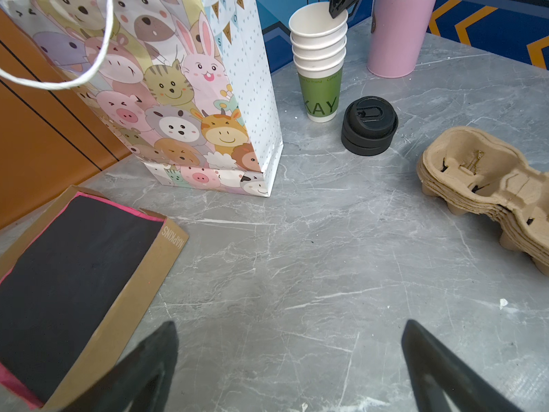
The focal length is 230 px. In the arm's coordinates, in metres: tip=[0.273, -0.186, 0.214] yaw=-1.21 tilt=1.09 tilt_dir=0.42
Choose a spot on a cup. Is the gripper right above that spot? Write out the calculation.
Cup: at (320, 80)
Going straight down, the gripper lands at: (312, 361)
Offset right in the image ~ 0.036 m
Offset up in the image ~ 0.366 m
Image right, in the arm's axes = (cos(yaw), sin(yaw)) = (cos(-1.21), sin(-1.21)) = (0.353, -0.936)
Image up, in the arm's axes = (-sin(yaw), cos(yaw)) = (0.936, 0.353)
Move = offset right * image right + offset up * image up = 0.036 * (0.353, -0.936) + 0.366 * (0.936, 0.353) = (0.355, 0.096) m
Goal = tip + move = (0.273, -0.186) + (0.355, 0.096) = (0.628, -0.090) m
Length of the move = sqrt(0.355**2 + 0.096**2) = 0.368 m
Lined up (within 0.02 m)? 0.368 >= 0.02, so no
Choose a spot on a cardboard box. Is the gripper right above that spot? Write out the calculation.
Cardboard box: at (101, 354)
Going straight down, the gripper lands at: (312, 361)
Offset right in the image ~ -0.234 m
Offset up in the image ~ 0.006 m
Image right, in the arm's axes = (cos(yaw), sin(yaw)) = (cos(-1.21), sin(-1.21)) = (0.353, -0.936)
Image up, in the arm's axes = (-sin(yaw), cos(yaw)) = (0.936, 0.353)
Move = offset right * image right + offset up * image up = -0.234 * (0.353, -0.936) + 0.006 * (0.936, 0.353) = (-0.077, 0.221) m
Goal = tip + move = (0.273, -0.186) + (-0.077, 0.221) = (0.196, 0.035) m
Length of the move = sqrt((-0.077)**2 + 0.221**2) = 0.234 m
Lined up (within 0.02 m)? 0.234 >= 0.02, so no
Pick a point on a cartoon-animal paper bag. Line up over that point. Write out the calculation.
Cartoon-animal paper bag: at (178, 92)
Going straight down, the gripper lands at: (312, 361)
Offset right in the image ~ -0.121 m
Offset up in the image ~ 0.215 m
Image right, in the arm's axes = (cos(yaw), sin(yaw)) = (cos(-1.21), sin(-1.21)) = (0.353, -0.936)
Image up, in the arm's axes = (-sin(yaw), cos(yaw)) = (0.936, 0.353)
Move = offset right * image right + offset up * image up = -0.121 * (0.353, -0.936) + 0.215 * (0.936, 0.353) = (0.159, 0.189) m
Goal = tip + move = (0.273, -0.186) + (0.159, 0.189) = (0.432, 0.003) m
Length of the move = sqrt(0.159**2 + 0.189**2) = 0.247 m
Already lined up (within 0.02 m)? 0.247 >= 0.02, so no
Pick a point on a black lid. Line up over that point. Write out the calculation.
Black lid: at (371, 122)
Going straight down, the gripper lands at: (312, 361)
Offset right in the image ~ 0.113 m
Offset up in the image ~ 0.302 m
Image right, in the arm's axes = (cos(yaw), sin(yaw)) = (cos(-1.21), sin(-1.21)) = (0.353, -0.936)
Image up, in the arm's axes = (-sin(yaw), cos(yaw)) = (0.936, 0.353)
Move = offset right * image right + offset up * image up = 0.113 * (0.353, -0.936) + 0.302 * (0.936, 0.353) = (0.323, 0.001) m
Goal = tip + move = (0.273, -0.186) + (0.323, 0.001) = (0.596, -0.185) m
Length of the move = sqrt(0.323**2 + 0.001**2) = 0.323 m
Already lined up (within 0.02 m)? 0.323 >= 0.02, so no
